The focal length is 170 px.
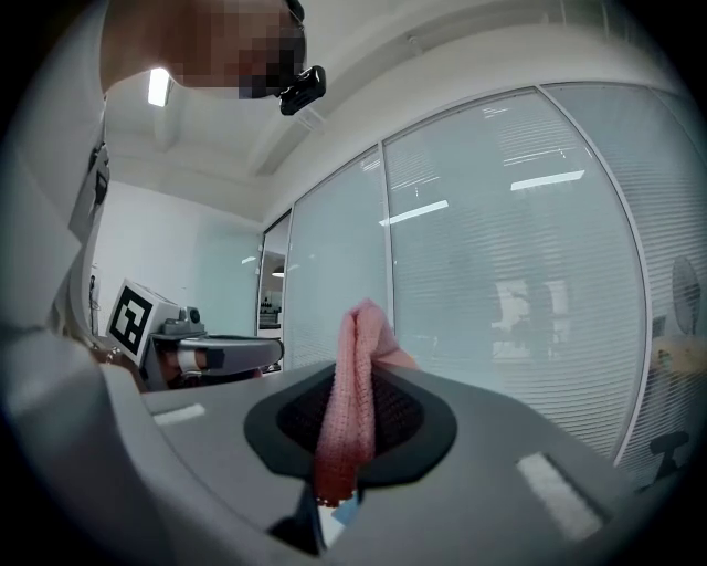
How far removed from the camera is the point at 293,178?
1857 millimetres

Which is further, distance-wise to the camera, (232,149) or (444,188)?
(232,149)

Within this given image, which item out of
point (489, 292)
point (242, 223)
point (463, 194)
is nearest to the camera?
point (489, 292)

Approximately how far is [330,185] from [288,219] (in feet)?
2.718

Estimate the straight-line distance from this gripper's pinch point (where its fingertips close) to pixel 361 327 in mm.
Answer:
23

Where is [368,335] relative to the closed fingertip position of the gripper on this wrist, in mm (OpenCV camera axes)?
(16, -15, 2)

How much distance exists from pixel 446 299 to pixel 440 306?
0.138 ft

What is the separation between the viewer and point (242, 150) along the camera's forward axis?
1.901 meters

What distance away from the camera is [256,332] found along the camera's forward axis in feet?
6.744

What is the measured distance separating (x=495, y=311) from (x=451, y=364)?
26.7 cm

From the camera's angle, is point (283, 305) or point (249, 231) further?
point (249, 231)

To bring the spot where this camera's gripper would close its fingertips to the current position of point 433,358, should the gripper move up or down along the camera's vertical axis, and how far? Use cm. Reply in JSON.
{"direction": "down", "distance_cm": 28.1}

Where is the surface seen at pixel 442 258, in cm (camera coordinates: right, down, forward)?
(37.0, -8.7, 66.1)

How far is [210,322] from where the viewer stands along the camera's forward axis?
1649 millimetres

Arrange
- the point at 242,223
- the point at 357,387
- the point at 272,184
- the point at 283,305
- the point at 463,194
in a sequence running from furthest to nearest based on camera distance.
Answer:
the point at 272,184 → the point at 242,223 → the point at 283,305 → the point at 463,194 → the point at 357,387

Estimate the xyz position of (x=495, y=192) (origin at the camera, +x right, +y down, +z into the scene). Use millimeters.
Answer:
(588, -360, 534)

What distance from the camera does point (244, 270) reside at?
2071 millimetres

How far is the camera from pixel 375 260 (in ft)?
2.936

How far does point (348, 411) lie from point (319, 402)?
1.5cm

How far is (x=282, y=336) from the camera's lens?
145.8 centimetres

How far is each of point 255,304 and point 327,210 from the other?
1714mm

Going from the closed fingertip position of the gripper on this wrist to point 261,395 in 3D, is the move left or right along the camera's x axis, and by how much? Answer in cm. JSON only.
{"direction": "left", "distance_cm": 3.1}

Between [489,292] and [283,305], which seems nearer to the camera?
[489,292]

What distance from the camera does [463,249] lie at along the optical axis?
1.996 ft

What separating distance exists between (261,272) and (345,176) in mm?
1764

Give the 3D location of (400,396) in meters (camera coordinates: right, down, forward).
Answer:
(0.021, 0.055, 0.068)

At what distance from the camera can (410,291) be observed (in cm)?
73.5
